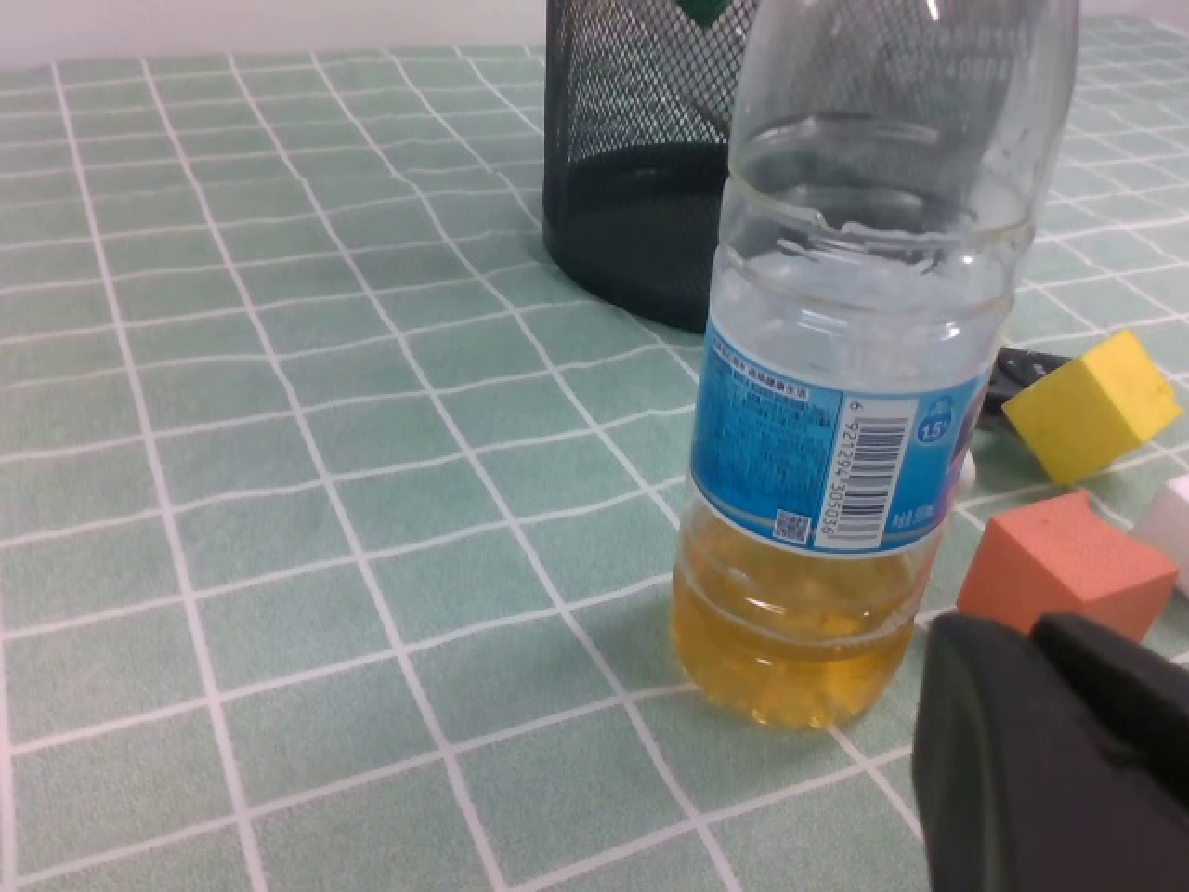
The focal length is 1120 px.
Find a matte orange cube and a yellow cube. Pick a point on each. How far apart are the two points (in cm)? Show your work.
Matte orange cube: pixel (1050, 556), depth ≈ 29.6 cm
Yellow cube: pixel (1108, 400), depth ≈ 36.8 cm
Difference in the image plane ≈ 6.6 cm
Depth difference = 36.8 - 29.6 = 7.2 cm
Total distance = √(difference in the image plane² + depth difference²) = √(6.6² + 7.2²) = 9.8 cm
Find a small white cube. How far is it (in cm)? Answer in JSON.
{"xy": [1162, 528], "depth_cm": 34.6}
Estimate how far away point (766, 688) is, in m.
0.278
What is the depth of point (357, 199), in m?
0.538
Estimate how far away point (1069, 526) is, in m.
0.307
